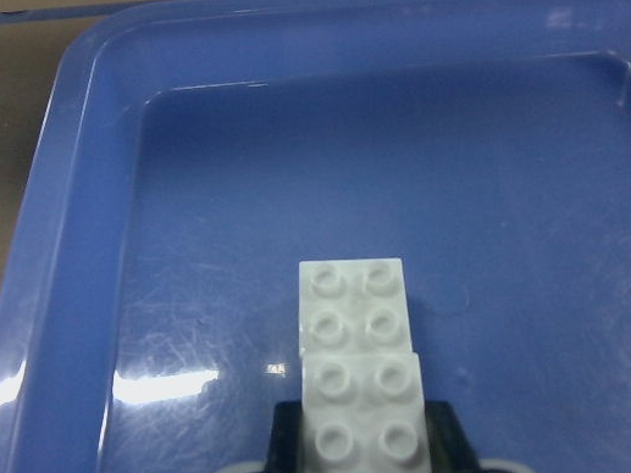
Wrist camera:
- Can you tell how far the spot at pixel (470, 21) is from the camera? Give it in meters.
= 0.245
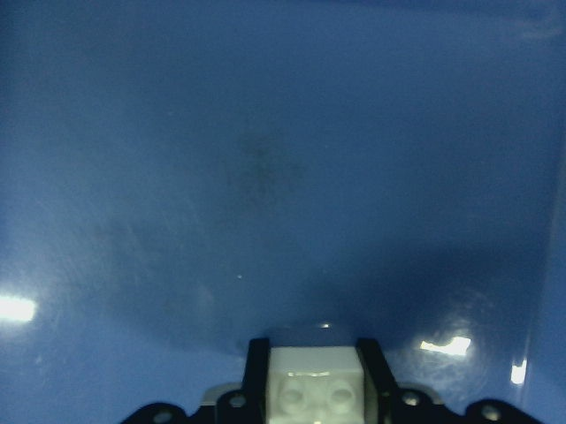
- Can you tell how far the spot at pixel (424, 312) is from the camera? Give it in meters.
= 0.154
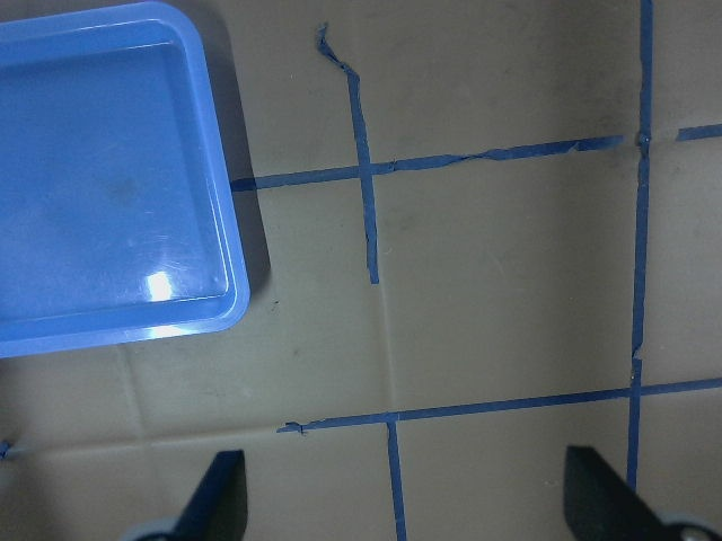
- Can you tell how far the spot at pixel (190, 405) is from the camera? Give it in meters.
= 0.512
